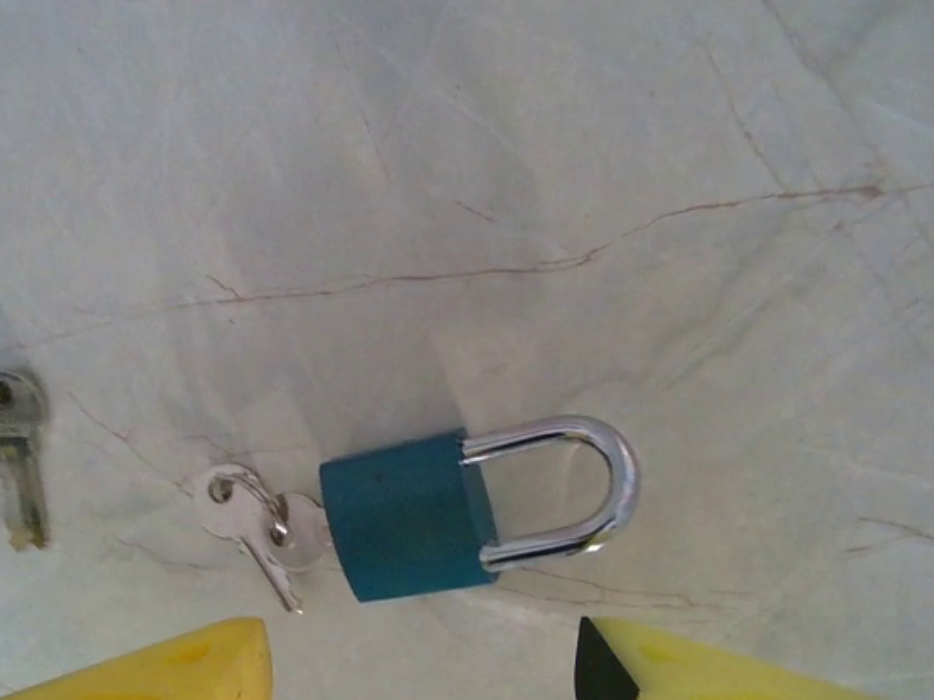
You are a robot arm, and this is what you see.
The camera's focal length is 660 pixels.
Quick question, how long is the dark padlock at pixel (408,505) (cm)?
5.0cm
Judging by the image, how wide do you think the dark padlock at pixel (408,505) is (cm)?
2.2cm
For the log: distance between the dark padlock at pixel (408,505) and the key at pixel (10,418) (cm)?
9.1cm
